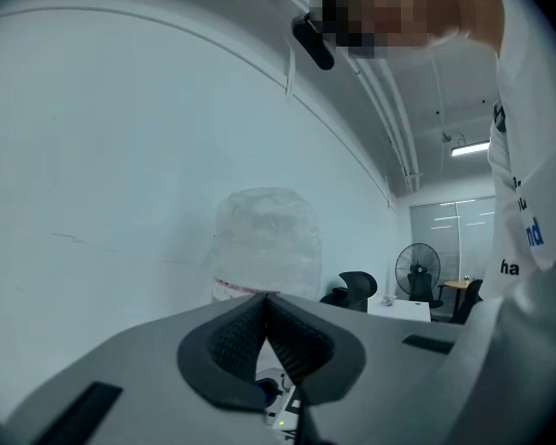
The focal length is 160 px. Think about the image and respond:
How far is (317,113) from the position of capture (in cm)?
94.7

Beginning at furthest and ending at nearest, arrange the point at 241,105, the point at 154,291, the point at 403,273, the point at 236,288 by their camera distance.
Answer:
the point at 403,273, the point at 241,105, the point at 154,291, the point at 236,288

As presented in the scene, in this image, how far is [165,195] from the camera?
338 mm

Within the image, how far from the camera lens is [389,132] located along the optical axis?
156.7 cm

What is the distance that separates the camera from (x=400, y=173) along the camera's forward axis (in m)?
2.811

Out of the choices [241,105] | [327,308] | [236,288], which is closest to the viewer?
[327,308]

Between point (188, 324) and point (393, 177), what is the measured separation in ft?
13.343

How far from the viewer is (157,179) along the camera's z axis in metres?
0.324

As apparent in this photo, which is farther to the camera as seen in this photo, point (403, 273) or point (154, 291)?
point (403, 273)

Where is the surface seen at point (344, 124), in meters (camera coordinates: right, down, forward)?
(0.693, -0.980, 1.375)

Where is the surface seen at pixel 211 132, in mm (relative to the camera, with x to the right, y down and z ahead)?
(-213, -294, 436)

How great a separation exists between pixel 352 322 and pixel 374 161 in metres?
2.457

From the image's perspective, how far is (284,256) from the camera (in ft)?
0.887

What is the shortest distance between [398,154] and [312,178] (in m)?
2.119

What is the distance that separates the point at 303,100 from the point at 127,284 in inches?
47.73

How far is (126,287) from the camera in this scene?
0.252 meters

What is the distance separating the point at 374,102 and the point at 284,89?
1135mm

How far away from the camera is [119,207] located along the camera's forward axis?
0.257m

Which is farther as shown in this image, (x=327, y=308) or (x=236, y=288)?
(x=236, y=288)

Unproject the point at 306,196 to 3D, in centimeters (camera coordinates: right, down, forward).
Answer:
(13.9, -12.7, 74.6)

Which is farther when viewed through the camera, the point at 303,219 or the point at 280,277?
the point at 303,219

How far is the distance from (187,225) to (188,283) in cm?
15.6

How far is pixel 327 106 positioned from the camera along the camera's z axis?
3.718ft
